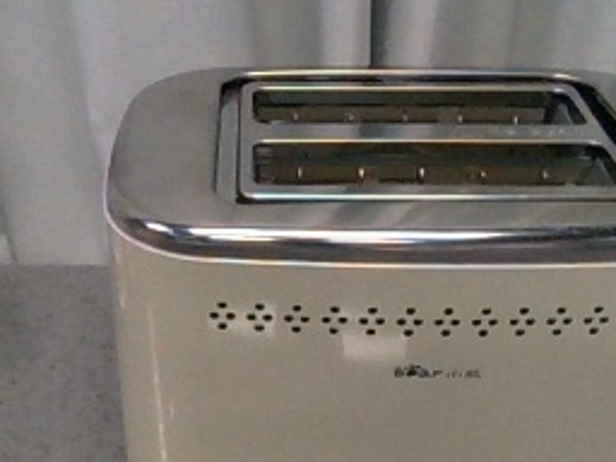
Between the spot at 593,155 and the spot at 193,275, the more distant from the lens is the spot at 593,155.
The 3D distance between the spot at 559,374 and the spot at 593,155 comes to 91 mm.
Of the spot at 215,119 and the spot at 330,229, nearest the camera position is the spot at 330,229.
From where the picture was taken, the spot at 559,374 is about 363 mm away.
The spot at 578,111 is at a depth of 423 mm.
